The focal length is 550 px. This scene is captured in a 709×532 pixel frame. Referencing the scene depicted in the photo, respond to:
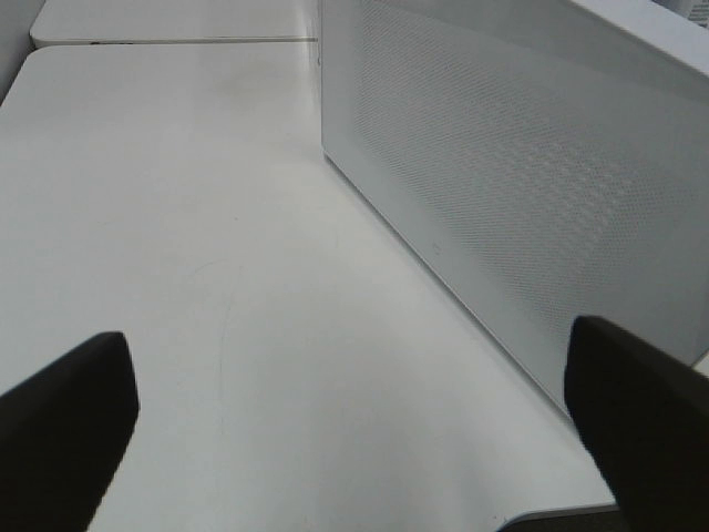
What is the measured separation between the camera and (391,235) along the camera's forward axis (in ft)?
1.621

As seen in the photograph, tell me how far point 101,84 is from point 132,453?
0.445 m

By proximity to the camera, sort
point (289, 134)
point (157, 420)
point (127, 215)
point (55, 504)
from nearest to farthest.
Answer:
point (55, 504) → point (157, 420) → point (127, 215) → point (289, 134)

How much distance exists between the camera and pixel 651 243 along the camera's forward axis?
0.267m

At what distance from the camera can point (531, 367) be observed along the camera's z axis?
39.9cm

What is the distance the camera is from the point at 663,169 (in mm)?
247

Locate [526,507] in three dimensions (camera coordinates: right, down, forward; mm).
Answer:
(110, 167, 347)

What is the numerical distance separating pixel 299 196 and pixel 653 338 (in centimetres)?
32.8

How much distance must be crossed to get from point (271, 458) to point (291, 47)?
1.708ft

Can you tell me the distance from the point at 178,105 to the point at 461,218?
375 millimetres

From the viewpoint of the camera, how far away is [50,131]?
0.576 metres

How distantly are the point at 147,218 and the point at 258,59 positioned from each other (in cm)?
28.5

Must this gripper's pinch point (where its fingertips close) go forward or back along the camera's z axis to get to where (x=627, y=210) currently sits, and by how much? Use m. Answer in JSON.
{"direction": "forward", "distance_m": 0.151}

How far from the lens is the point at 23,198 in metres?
0.510

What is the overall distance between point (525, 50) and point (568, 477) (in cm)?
26.8

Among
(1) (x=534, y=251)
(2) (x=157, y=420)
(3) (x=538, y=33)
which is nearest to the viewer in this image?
(3) (x=538, y=33)

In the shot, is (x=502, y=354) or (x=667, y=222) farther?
(x=502, y=354)

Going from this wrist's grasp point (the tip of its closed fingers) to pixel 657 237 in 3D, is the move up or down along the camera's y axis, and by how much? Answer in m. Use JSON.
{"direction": "up", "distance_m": 0.034}

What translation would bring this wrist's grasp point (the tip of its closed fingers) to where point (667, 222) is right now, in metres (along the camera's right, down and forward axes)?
(0.146, -0.041, 0.134)

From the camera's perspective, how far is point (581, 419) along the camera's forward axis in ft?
0.383

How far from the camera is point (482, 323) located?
1.412 feet

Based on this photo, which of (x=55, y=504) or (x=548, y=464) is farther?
(x=548, y=464)

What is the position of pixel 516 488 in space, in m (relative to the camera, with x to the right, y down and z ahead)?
(0.105, 0.158, 0.354)

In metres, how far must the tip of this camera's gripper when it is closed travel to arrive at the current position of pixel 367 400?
0.280

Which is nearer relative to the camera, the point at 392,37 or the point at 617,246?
the point at 617,246

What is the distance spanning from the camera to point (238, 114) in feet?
1.988

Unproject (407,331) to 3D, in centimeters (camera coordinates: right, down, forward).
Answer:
(4.3, 7.1, 42.8)
